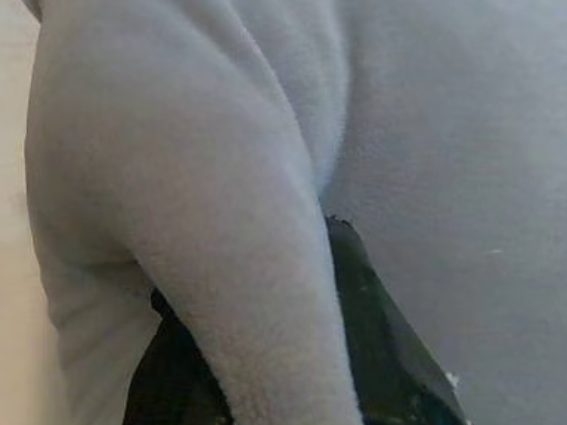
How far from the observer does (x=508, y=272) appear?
10.0 cm

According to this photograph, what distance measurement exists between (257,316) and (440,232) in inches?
2.01

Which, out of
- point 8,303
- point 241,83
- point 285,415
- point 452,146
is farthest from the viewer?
point 8,303

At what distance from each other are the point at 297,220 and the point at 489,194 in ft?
0.166

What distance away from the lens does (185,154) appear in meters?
0.071

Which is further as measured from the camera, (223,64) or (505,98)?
(505,98)

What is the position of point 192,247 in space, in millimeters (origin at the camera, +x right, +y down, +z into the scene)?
(-10, 4, 65)

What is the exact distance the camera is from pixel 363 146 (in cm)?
10.7

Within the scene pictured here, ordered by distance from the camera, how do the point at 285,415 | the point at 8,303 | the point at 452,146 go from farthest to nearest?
1. the point at 8,303
2. the point at 452,146
3. the point at 285,415

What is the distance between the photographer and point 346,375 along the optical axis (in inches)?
2.36

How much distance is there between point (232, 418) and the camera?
0.195 ft

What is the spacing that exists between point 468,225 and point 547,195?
15 millimetres

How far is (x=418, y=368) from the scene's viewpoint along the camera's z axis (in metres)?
0.063

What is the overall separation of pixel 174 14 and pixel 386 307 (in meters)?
0.058

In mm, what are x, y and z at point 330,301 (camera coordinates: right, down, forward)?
(5, 9, 63)

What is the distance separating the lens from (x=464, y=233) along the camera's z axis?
0.337 ft

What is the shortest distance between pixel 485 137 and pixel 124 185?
2.61 inches

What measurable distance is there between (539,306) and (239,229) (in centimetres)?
5.6

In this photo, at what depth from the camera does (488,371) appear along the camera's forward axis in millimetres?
92

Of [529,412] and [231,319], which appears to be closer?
[231,319]

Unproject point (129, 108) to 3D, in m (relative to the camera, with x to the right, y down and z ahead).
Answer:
(-0.021, -0.014, 0.079)

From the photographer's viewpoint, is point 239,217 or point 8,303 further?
point 8,303

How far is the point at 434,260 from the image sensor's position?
0.332 ft
